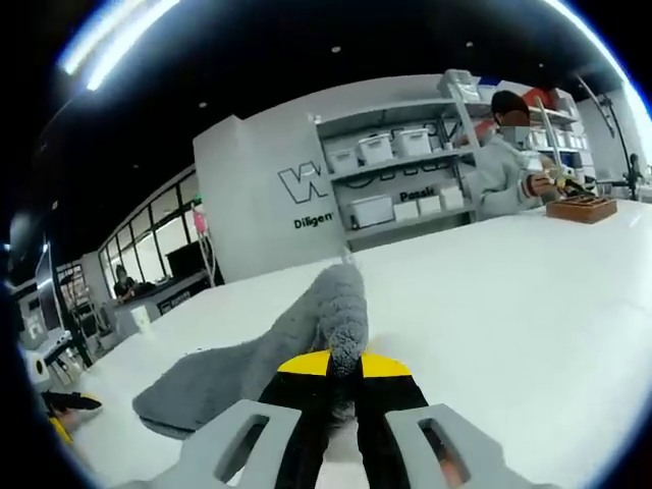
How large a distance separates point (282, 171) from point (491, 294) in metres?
2.576

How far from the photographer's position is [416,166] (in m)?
2.312

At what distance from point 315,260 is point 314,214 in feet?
1.823

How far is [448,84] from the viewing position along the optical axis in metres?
1.478

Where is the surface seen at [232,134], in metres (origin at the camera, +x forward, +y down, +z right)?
(2.249, -1.554, -1.371)

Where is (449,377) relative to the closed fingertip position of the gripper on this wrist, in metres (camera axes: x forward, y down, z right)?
(0.034, 0.063, 0.096)

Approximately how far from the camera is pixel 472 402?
122mm

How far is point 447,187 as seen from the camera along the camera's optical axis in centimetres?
201.5

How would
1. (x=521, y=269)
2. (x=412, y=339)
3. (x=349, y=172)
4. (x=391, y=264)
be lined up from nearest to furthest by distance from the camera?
(x=412, y=339), (x=521, y=269), (x=391, y=264), (x=349, y=172)

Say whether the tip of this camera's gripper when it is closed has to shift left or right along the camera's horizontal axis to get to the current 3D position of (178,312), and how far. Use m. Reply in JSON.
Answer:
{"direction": "left", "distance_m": 0.630}

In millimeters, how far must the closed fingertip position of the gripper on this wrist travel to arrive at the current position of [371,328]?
187

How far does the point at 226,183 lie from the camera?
2386mm

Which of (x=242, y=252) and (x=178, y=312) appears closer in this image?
(x=178, y=312)

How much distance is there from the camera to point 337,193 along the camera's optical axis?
243.5 cm

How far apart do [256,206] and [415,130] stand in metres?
1.996

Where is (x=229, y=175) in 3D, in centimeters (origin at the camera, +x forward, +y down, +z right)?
(236.8, -100.1, -138.0)

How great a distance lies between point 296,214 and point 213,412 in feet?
8.199

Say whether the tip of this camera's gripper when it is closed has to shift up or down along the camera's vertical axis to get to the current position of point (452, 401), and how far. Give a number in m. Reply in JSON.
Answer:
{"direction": "down", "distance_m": 0.070}

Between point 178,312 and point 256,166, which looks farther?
point 256,166

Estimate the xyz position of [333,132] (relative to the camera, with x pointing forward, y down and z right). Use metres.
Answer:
(2.080, -1.319, -0.050)

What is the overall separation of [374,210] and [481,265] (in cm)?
175.5

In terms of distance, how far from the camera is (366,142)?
1.708m

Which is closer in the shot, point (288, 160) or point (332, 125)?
point (332, 125)

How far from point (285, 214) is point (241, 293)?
1946 mm

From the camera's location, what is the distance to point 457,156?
214.1 centimetres

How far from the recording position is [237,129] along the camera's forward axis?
2.245 meters

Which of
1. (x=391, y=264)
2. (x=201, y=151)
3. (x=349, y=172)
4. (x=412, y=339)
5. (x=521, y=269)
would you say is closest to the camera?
(x=412, y=339)
